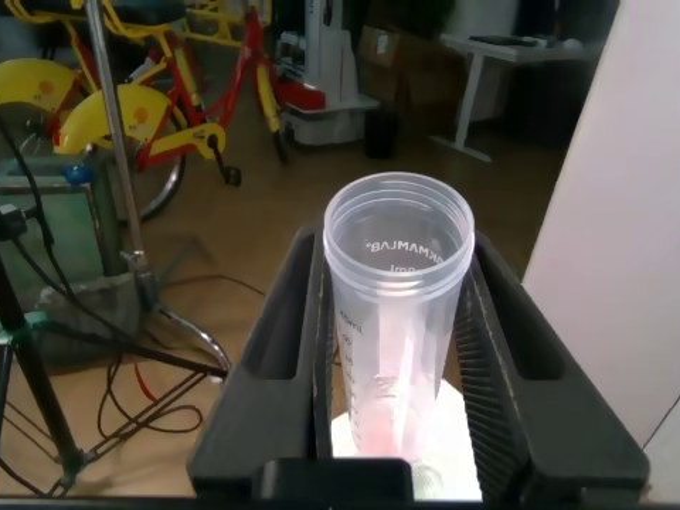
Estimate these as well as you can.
i need the depth for the point at (241, 179)
In cm, please. Format: JSON

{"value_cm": 267}

Tell me the distance from the viewpoint to the point at (429, 84). In cm, please. Format: JSON

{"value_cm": 334}

The point at (203, 228) or the point at (407, 61), farther from camera? Format: JSON

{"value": "point at (407, 61)"}

Does the point at (407, 80) sit beyond the 200cm mark from the camera? Format: JSON

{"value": true}

What is the Euclidean distance between the point at (203, 228) and the point at (407, 61)? In cm, please. Format: JSON

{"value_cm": 192}

Give the depth of the point at (296, 123) relative to the camera. In cm, please. Format: JSON

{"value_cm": 320}

